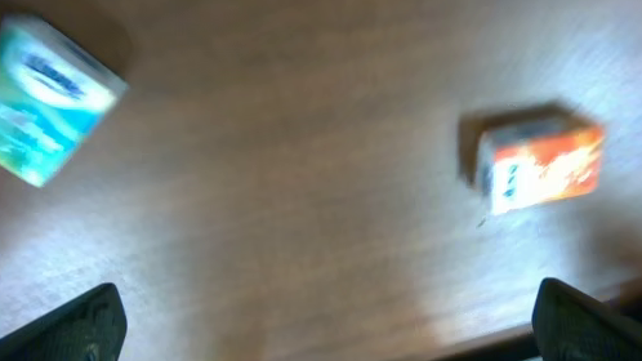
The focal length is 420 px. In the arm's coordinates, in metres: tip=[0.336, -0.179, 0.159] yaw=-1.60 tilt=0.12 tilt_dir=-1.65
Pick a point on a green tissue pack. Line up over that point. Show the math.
Green tissue pack: pixel (38, 97)
Going straight down, the gripper lands at: (295, 83)
Offset right in the picture ≈ -0.129 m
Offset up in the picture ≈ 0.006 m (as if seen from straight overhead; perspective puts the point's pixel below the landing spot)
Picture right, in the arm's axes = (cos(yaw), sin(yaw)) = (cos(-1.60), sin(-1.60)) = (-0.029, -1.000)
Picture up, in the arm's axes = (-sin(yaw), cos(yaw)) = (1.000, -0.029)
Move = offset right * picture right + offset up * picture up = -0.129 * (-0.029, -1.000) + 0.006 * (1.000, -0.029) = (0.010, 0.129) m
New position = tip + move = (0.336, -0.179) + (0.010, 0.129) = (0.346, -0.050) m
Distance to move = sqrt(0.010^2 + 0.129^2) = 0.129 m
Lined up before the move (within 0.02 m)? 0.129 >= 0.02, so no
